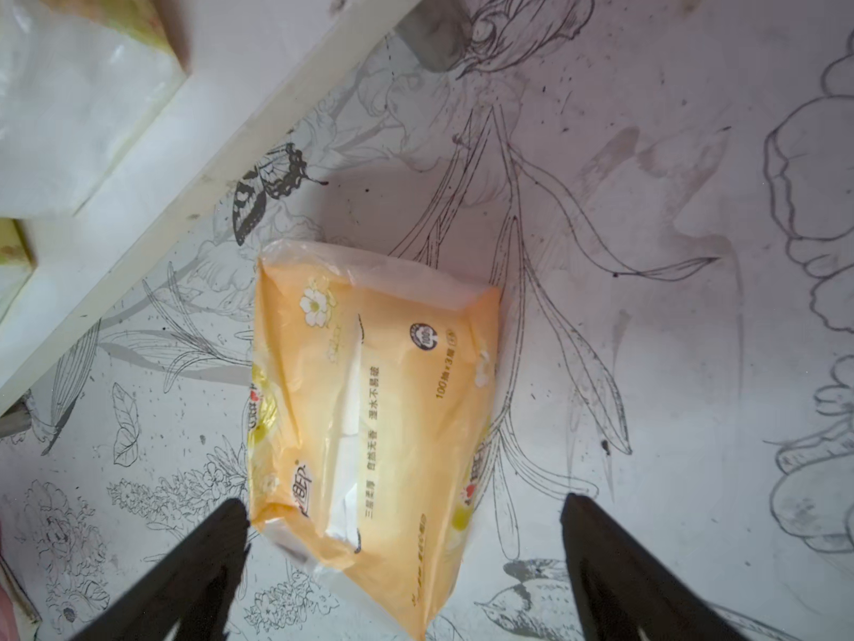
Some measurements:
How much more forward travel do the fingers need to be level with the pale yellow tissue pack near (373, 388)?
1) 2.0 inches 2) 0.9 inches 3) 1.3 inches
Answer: 1
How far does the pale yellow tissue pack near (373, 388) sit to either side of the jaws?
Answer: 0.5 inches to the left
